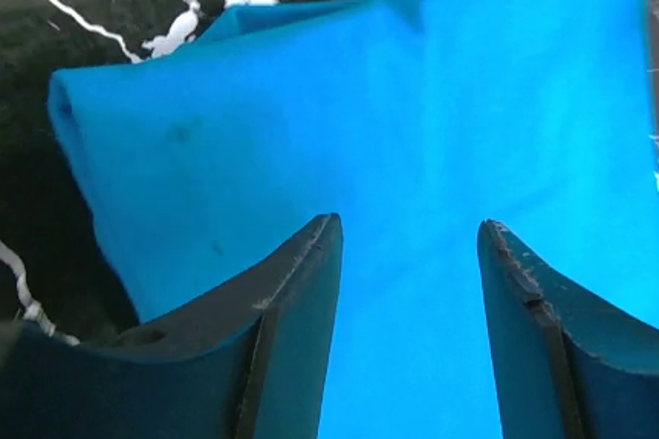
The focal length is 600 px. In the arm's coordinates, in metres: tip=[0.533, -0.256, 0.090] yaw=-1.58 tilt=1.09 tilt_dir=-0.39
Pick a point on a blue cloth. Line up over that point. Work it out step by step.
Blue cloth: pixel (467, 94)
Where the gripper would land: (293, 228)
Error right in the picture ≈ 0.049 m
Error up in the picture ≈ 0.048 m
Picture right, in the arm's axes = (cos(yaw), sin(yaw)) = (cos(-1.58), sin(-1.58)) = (-0.009, -1.000)
Picture up, in the arm's axes = (-sin(yaw), cos(yaw)) = (1.000, -0.009)
Move = error right × picture right + error up × picture up = 0.049 × (-0.009, -1.000) + 0.048 × (1.000, -0.009) = (0.048, -0.049) m
Goal = tip + move = (0.533, -0.256) + (0.048, -0.049) = (0.581, -0.305) m
Length of the move = √(0.048² + (-0.049)²) = 0.069 m
Lined up already (within 0.02 m)? 0.069 ≥ 0.02, so no
